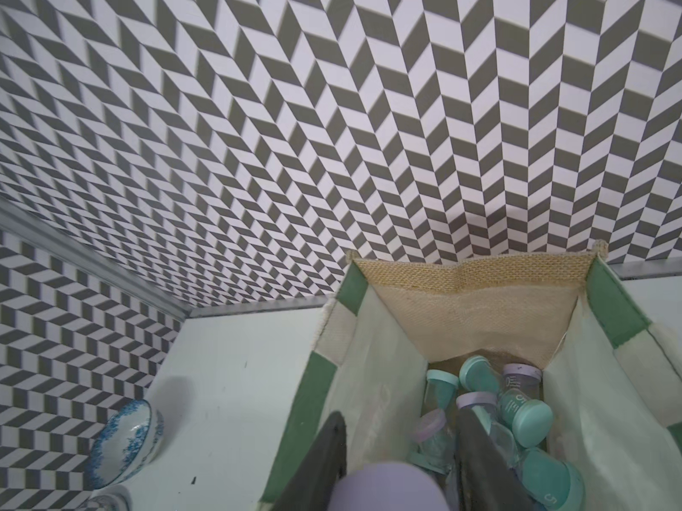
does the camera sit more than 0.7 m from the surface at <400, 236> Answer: No
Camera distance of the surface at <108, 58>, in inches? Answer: ~11 in
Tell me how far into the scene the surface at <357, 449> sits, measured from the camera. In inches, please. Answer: ~9 in
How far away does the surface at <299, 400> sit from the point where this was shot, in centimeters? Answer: ~19 cm
